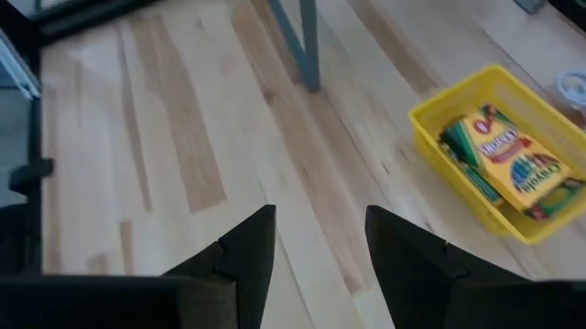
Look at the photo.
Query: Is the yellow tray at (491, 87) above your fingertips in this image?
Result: yes
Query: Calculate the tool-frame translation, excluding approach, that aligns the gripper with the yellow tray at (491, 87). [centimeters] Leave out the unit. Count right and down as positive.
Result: 20.1, -2.4
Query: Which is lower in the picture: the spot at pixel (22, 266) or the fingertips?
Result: the spot at pixel (22, 266)
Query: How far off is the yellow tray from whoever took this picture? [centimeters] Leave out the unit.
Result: 31.5
